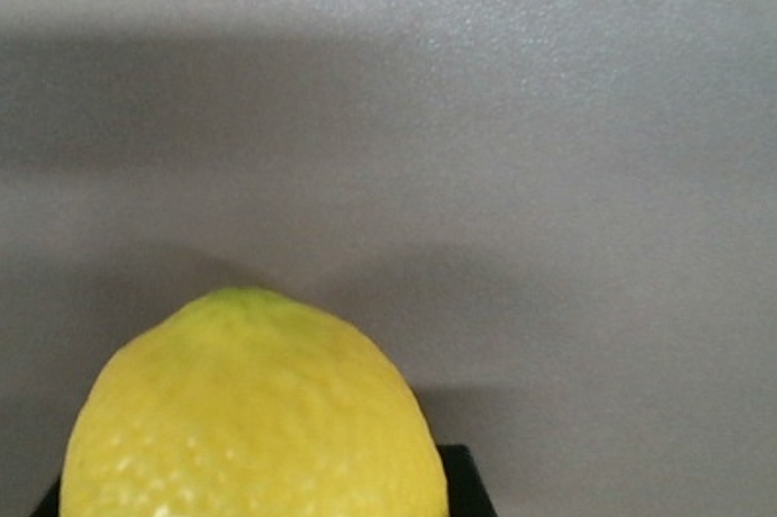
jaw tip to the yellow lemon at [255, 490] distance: 2.8 inches.
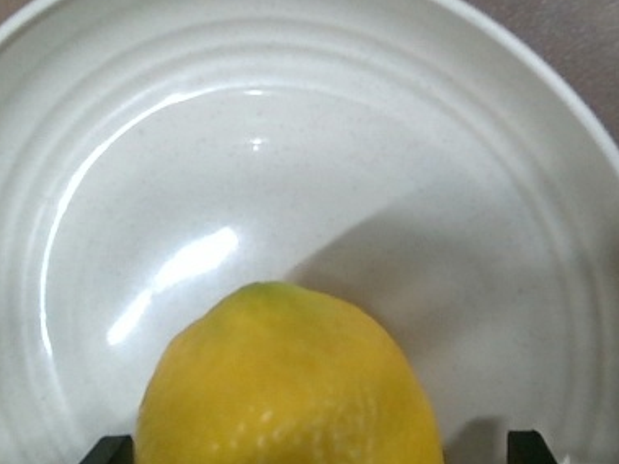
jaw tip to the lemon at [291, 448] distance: 2.3 inches.
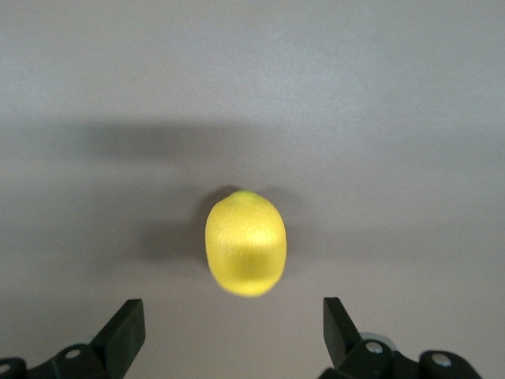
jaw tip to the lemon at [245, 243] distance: 1.7 inches.
